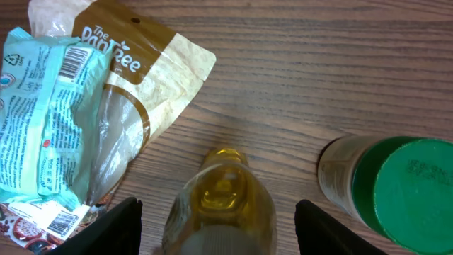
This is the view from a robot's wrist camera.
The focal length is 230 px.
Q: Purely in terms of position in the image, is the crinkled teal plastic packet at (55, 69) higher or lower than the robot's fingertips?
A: higher
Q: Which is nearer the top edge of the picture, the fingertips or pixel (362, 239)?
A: the fingertips
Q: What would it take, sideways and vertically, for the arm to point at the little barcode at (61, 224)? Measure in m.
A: 0.129 to the left, 0.075 down
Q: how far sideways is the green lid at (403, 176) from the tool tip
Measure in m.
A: 0.101 to the right
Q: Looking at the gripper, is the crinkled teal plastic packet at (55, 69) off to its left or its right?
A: left
